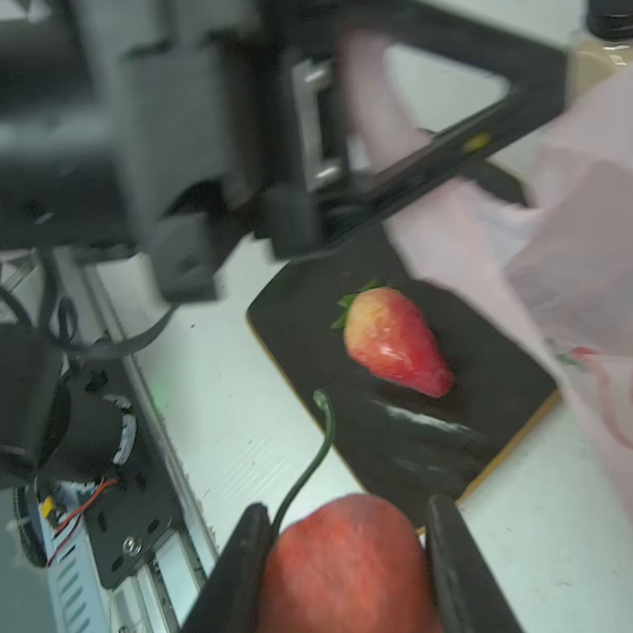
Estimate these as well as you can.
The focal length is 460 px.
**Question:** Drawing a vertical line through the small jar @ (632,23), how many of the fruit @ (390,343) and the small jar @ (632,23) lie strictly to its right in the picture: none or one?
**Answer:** None

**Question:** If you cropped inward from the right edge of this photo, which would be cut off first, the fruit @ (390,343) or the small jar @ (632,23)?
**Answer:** The small jar

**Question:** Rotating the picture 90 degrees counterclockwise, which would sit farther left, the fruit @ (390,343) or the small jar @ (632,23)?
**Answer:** The small jar

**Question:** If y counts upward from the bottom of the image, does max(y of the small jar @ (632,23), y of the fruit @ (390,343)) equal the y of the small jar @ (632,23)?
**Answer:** Yes

